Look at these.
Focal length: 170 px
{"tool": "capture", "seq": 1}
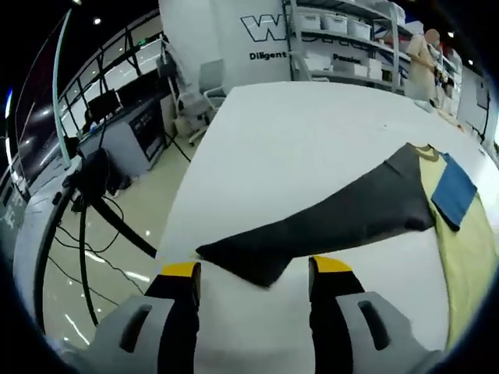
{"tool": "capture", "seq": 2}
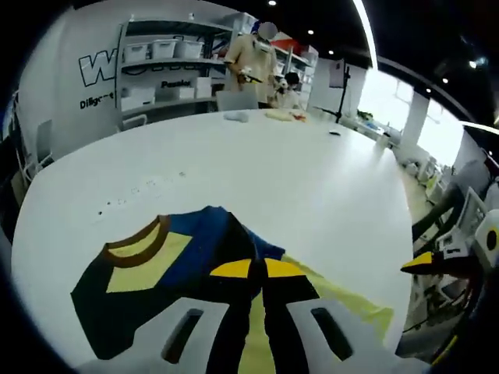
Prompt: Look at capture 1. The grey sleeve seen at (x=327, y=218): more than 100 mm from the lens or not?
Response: Yes.

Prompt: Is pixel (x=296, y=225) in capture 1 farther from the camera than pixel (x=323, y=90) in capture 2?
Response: No.

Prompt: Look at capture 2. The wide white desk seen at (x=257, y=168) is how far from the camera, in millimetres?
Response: 459

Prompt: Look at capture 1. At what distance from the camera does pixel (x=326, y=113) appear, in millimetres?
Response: 389

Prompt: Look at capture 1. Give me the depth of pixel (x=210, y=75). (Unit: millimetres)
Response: 1565

